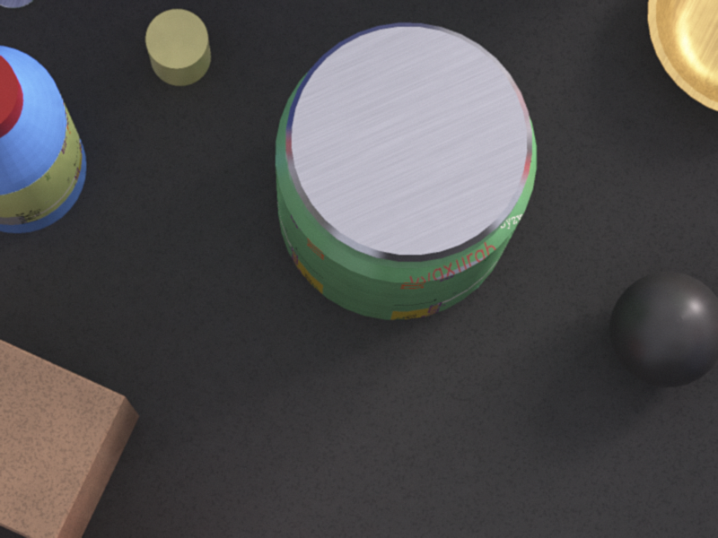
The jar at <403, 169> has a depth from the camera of sixty-two centimetres.
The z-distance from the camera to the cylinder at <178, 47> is seventy-one centimetres.
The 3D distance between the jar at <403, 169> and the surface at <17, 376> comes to fifteen centimetres.
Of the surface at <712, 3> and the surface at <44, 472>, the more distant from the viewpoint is the surface at <712, 3>.
